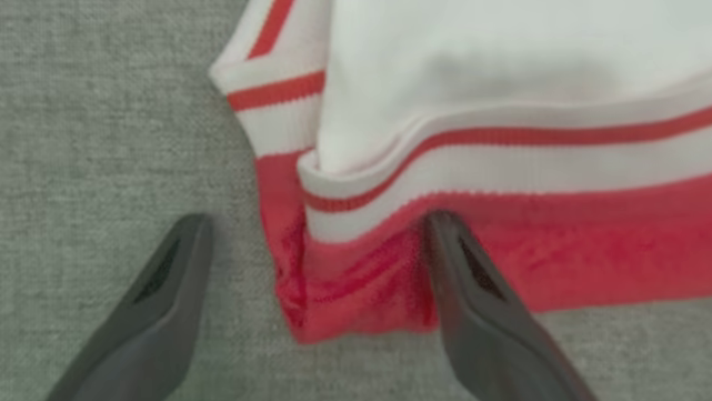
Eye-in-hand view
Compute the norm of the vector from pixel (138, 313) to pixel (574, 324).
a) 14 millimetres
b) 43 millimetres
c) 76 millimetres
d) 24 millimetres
c)
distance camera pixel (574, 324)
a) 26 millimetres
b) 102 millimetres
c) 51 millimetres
b)
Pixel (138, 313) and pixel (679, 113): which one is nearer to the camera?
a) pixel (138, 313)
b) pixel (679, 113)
a)
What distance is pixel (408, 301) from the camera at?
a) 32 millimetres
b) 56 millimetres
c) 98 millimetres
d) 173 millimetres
c)
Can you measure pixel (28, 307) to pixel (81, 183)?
24 millimetres
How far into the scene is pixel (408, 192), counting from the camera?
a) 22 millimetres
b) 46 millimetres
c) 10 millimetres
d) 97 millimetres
d)
